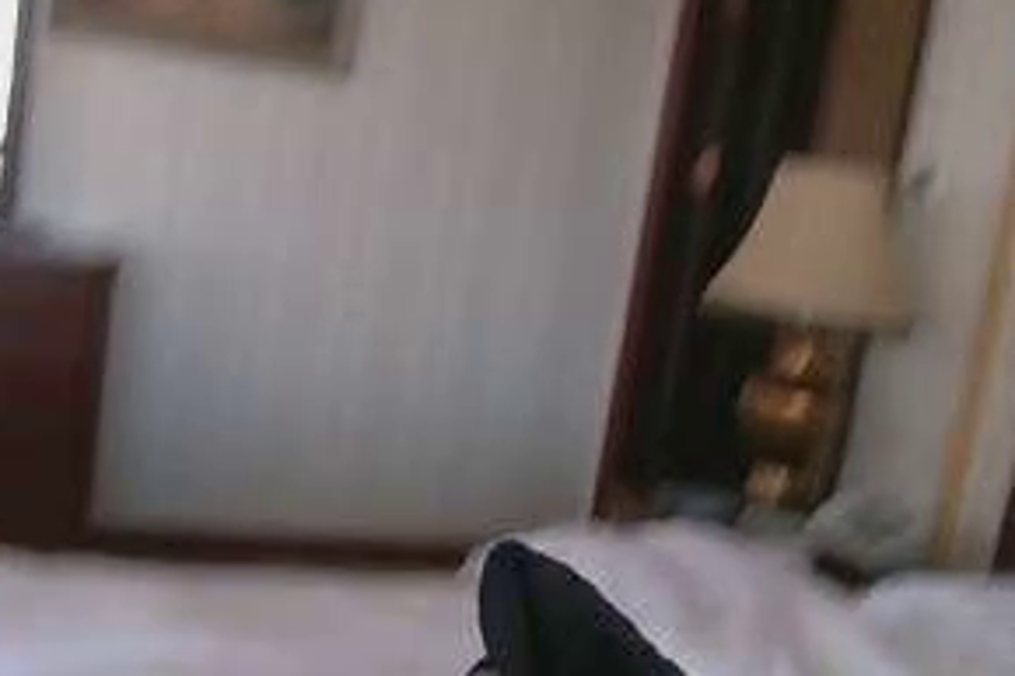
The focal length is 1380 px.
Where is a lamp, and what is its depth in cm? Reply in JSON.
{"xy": [813, 267], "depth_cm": 273.4}
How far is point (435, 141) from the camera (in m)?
3.873
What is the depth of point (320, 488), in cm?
396.8
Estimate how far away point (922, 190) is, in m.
2.917
